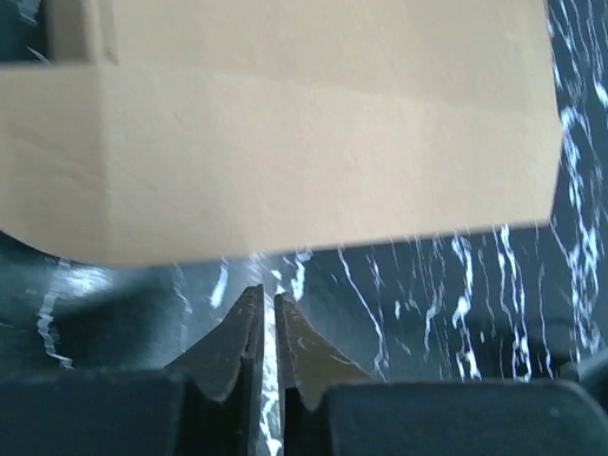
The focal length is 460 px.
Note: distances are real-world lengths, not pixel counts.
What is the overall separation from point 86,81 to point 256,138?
58 mm

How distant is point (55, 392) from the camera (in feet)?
0.122

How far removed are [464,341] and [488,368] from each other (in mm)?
33

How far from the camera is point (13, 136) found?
0.440ft

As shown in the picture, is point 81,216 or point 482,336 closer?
point 81,216

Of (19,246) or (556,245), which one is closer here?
(19,246)

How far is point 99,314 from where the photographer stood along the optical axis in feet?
0.579

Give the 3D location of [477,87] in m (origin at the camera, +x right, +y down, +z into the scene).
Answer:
(0.088, -0.071, 0.240)

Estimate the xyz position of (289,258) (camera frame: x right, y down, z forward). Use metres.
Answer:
(-0.008, 0.016, 0.233)

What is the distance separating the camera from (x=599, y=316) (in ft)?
1.397

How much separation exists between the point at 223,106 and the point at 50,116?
0.181 feet

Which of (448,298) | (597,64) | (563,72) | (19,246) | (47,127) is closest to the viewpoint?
(47,127)

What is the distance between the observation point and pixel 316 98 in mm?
181

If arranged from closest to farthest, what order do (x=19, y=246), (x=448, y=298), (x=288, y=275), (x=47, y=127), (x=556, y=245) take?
(x=47, y=127), (x=19, y=246), (x=288, y=275), (x=448, y=298), (x=556, y=245)

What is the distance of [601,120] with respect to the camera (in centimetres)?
46.1

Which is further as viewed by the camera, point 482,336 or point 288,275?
point 482,336

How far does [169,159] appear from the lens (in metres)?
0.150

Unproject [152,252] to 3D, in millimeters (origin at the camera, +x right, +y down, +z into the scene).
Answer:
(-51, 8, 151)

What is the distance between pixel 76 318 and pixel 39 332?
0.53 inches

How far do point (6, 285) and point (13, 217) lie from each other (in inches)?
1.47

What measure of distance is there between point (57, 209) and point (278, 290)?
115 mm

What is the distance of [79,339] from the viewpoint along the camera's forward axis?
0.562ft

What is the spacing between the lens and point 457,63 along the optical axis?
0.763 ft
